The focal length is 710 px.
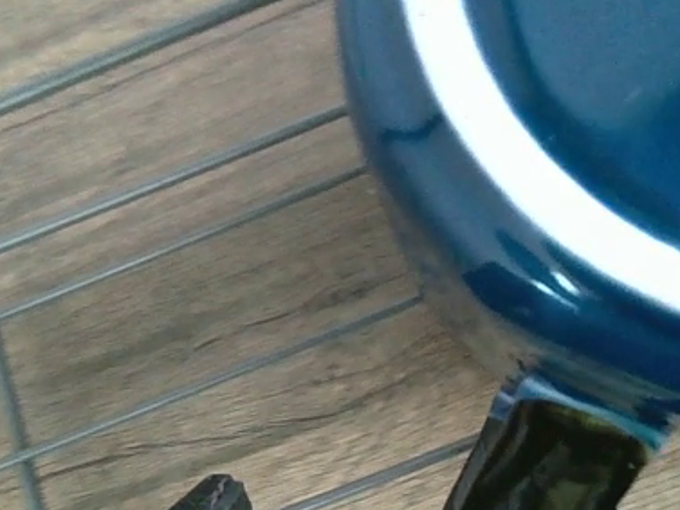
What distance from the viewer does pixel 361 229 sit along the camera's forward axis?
16.6 centimetres

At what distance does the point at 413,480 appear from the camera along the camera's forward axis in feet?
0.497

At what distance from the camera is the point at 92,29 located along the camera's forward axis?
0.624 ft

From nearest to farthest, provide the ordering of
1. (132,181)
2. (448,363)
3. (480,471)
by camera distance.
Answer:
(480,471) → (448,363) → (132,181)

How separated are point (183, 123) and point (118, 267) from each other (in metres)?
0.039

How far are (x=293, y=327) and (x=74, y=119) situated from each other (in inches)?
3.14

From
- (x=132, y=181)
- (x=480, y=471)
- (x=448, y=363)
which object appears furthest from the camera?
(x=132, y=181)

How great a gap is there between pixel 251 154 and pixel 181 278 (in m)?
0.035

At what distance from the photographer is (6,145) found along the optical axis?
187 millimetres

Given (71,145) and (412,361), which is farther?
(71,145)

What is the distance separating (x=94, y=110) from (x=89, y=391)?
2.81 inches

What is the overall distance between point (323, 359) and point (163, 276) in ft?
0.145

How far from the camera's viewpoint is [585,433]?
70mm

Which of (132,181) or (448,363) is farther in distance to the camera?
(132,181)

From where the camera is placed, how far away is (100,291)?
17.3cm

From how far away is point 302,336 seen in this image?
0.163 metres

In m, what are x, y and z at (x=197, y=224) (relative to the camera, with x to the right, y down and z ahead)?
(-0.034, -0.007, 0.173)

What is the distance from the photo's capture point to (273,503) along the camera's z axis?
155 mm

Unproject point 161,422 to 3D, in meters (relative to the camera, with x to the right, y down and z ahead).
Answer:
(-0.041, 0.039, 0.163)

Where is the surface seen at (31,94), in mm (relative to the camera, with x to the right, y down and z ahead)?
(-80, -42, 187)

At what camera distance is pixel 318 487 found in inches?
6.08

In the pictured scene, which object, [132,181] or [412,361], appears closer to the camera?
[412,361]

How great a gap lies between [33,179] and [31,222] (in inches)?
0.45
